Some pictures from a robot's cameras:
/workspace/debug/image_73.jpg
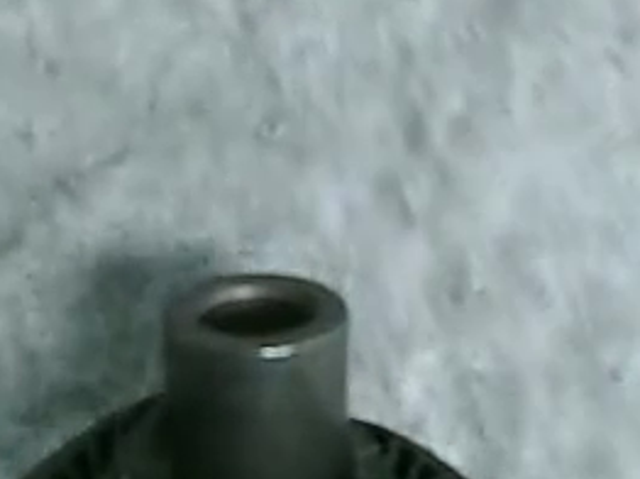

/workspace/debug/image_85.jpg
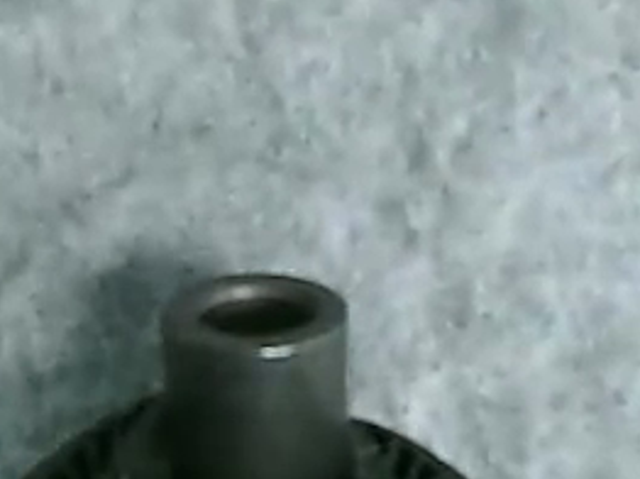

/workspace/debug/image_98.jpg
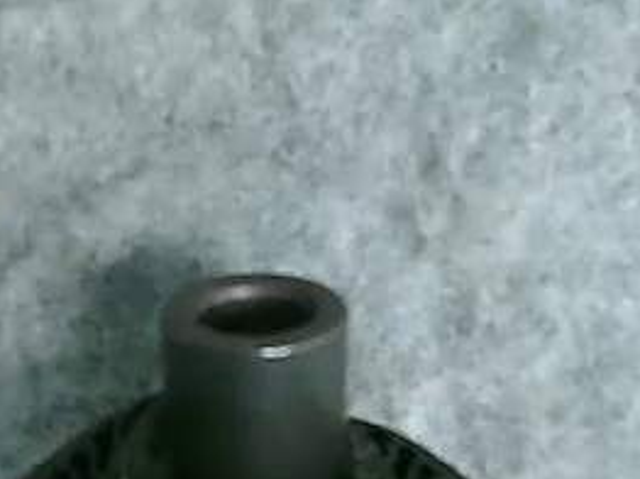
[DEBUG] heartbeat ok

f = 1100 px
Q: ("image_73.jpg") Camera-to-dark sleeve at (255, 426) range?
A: 10.8 centimeters
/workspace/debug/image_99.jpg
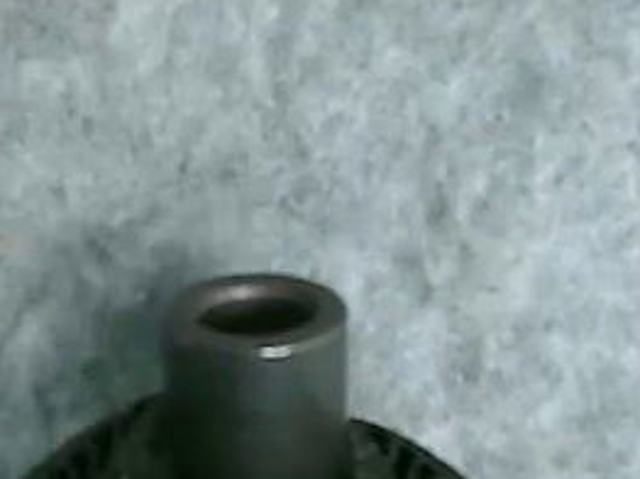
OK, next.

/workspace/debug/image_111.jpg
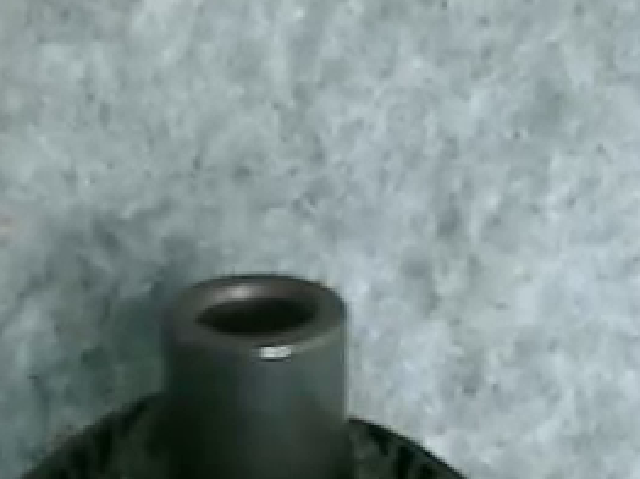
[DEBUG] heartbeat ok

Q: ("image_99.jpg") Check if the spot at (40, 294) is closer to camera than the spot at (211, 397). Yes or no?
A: no
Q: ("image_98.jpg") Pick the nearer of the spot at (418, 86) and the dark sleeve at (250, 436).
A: the dark sleeve at (250, 436)
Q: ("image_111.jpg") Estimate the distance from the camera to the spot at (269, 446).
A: 11.0 centimeters
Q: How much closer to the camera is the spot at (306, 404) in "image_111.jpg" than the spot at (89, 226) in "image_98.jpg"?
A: 3.2 centimeters
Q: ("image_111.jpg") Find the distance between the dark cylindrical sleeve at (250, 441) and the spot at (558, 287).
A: 5.0 centimeters
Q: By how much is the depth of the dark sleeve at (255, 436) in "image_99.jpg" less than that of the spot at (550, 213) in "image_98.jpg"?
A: 2.7 centimeters
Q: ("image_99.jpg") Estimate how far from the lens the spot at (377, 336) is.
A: 14.1 centimeters
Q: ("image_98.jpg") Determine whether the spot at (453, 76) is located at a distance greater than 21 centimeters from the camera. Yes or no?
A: no
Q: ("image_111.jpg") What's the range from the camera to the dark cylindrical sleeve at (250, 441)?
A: 10.9 centimeters
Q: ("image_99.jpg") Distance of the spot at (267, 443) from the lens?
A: 11.0 centimeters
